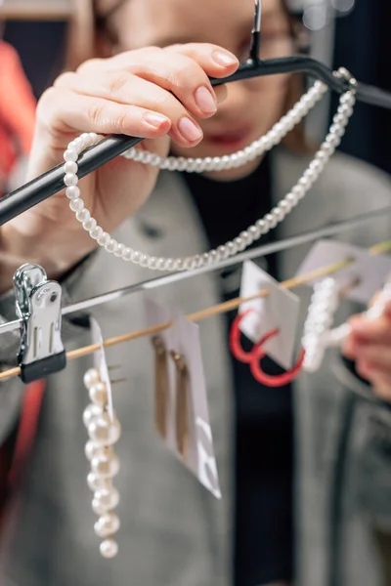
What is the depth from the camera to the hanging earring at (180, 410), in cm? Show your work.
Edges: (178, 353), (184, 456)
Actual span across the line of sight ≈ 5.3 cm
Span in pixels = √((184 − 178)² + (456 − 353)²) = 103 px
Focal length ≈ 1260 px
Distance from the camera = focal length × actual span / span in pixels = 1260 × 5.3 / 103 = 64.8 cm
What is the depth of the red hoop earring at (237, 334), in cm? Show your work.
Edges: (245, 311), (247, 364)
Actual span across the line of sight ≈ 2.8 cm
Span in pixels = √((247 − 245)² + (364 − 311)²) = 53 px
Distance from the camera = focal length × actual span / span in pixels = 1260 × 2.8 / 53 = 66.6 cm
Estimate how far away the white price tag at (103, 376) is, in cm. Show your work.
Edges: (93, 317), (111, 422)
Actual span across the line of sight ≈ 5.2 cm
Span in pixels = √((111 − 93)² + (422 − 317)²) = 107 px
Distance from the camera = focal length × actual span / span in pixels = 1260 × 5.2 / 107 = 61.2 cm
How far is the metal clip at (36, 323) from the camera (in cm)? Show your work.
Edges: (36, 265), (42, 378)
Actual span across the line of sight ≈ 5.2 cm
Span in pixels = √((42 − 36)² + (378 − 265)²) = 113 px
Distance from the camera = focal length × actual span / span in pixels = 1260 × 5.2 / 113 = 58.0 cm
